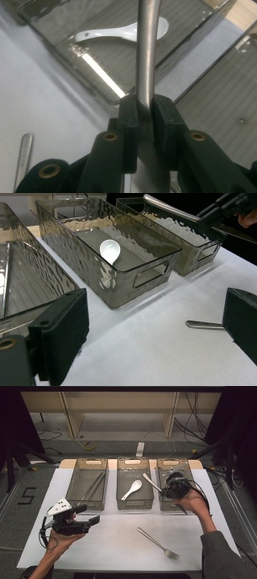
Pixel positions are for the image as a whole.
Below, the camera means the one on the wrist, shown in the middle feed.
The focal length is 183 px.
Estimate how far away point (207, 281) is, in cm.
41.3
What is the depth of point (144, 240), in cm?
38.8
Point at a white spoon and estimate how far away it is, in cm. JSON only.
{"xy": [109, 251], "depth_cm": 37.9}
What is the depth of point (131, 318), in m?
0.28
